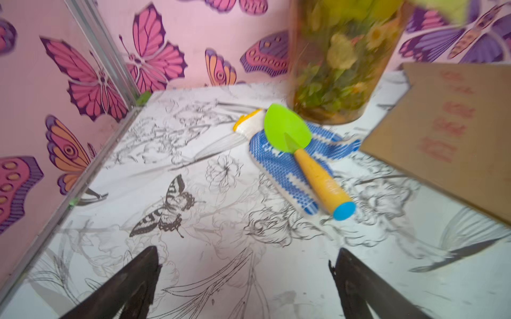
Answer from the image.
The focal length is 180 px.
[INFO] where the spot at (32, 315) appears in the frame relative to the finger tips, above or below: below
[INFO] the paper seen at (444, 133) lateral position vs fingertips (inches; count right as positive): 12.0
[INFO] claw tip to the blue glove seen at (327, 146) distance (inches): 9.0
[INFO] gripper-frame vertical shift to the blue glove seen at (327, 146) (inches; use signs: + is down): 1.0
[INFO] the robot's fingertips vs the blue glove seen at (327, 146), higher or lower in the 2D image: lower
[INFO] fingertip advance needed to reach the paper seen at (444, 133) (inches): 7.8
